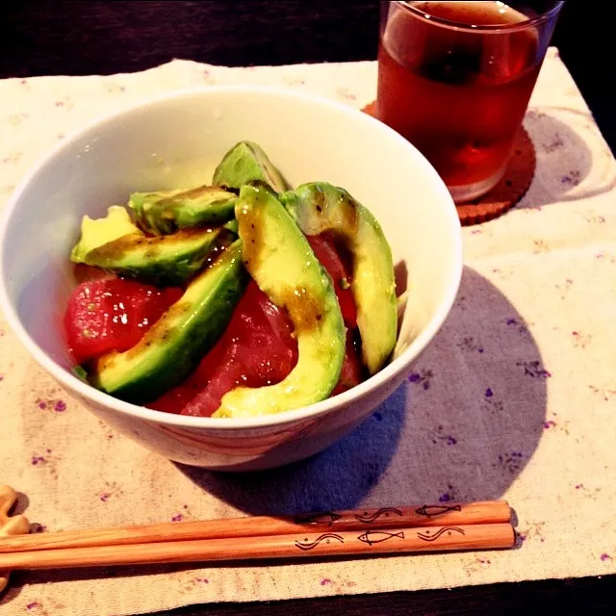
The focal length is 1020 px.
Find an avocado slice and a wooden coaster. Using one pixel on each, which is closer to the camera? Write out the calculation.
Avocado slice: at (292, 295), depth ≈ 30.1 cm
Wooden coaster: at (502, 188), depth ≈ 46.3 cm
Comparison: 30.1 < 46.3
Closer to the camera: avocado slice
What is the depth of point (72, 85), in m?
0.514
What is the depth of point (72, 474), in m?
0.347
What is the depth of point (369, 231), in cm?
32.8
